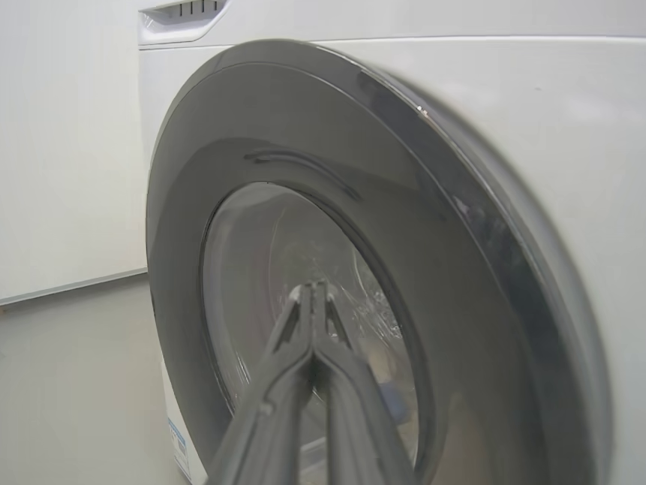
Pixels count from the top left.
please estimate depth for the spot at (25, 439)
(in cm)
71.2 cm
What's the length of the vector from the spot at (25, 439) to the spot at (25, 357)? (in cm)
28.3 cm
Of the spot at (103, 296) and the spot at (91, 119), is the latter farther from the camera? Yes or no?
no
Calculate the distance from the spot at (91, 119) to the spot at (135, 217). (in cm)
33.3 cm
What is the depth value of the spot at (135, 217)? (in cm)
123.5 cm
Say the depth of the spot at (15, 224). (in cm)
101.0 cm
